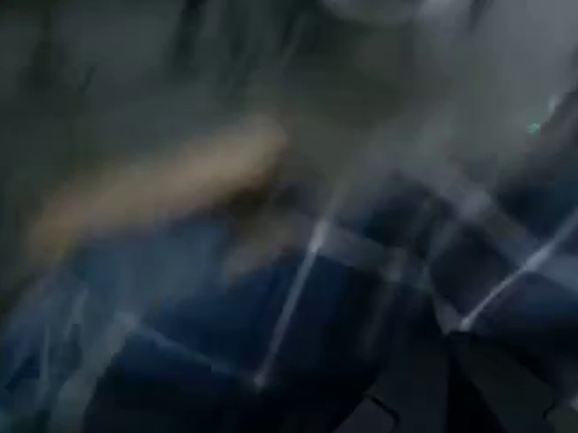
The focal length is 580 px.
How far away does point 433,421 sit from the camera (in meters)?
0.065

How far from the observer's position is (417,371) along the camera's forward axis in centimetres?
8.0

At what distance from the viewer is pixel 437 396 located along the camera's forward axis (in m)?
0.072

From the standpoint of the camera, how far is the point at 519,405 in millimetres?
67

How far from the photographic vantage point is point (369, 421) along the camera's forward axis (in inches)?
2.61
